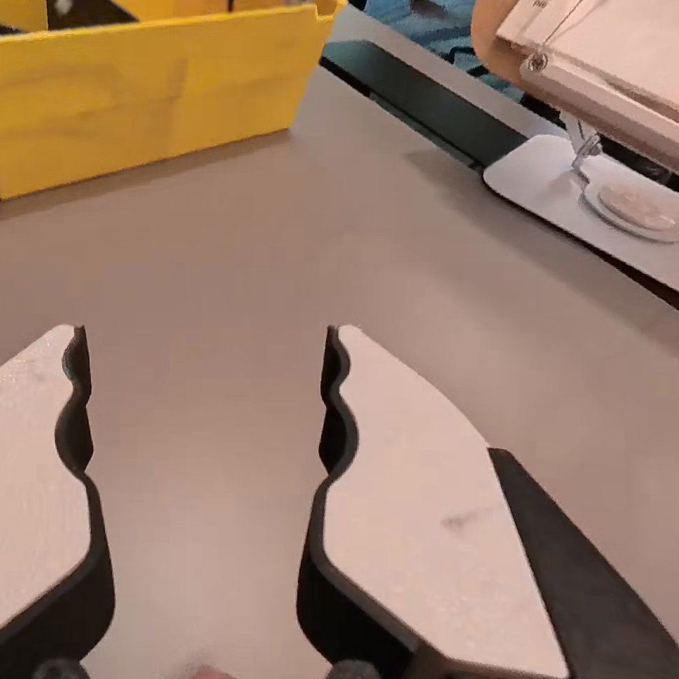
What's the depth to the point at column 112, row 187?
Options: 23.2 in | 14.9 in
14.9 in
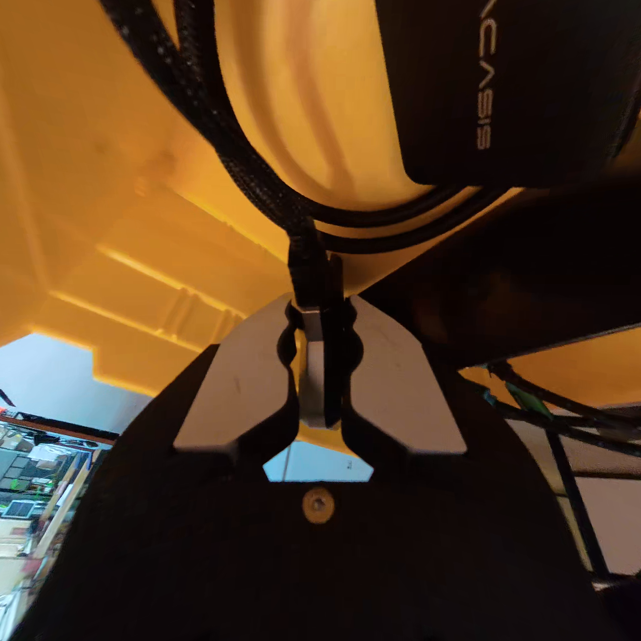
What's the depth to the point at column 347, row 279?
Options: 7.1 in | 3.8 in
7.1 in
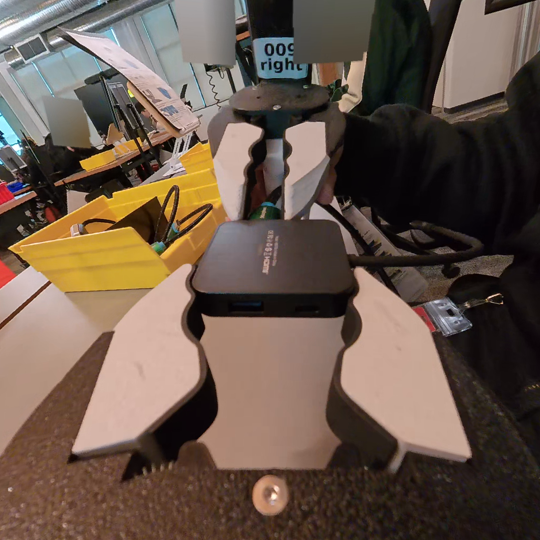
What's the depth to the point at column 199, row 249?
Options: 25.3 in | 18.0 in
18.0 in
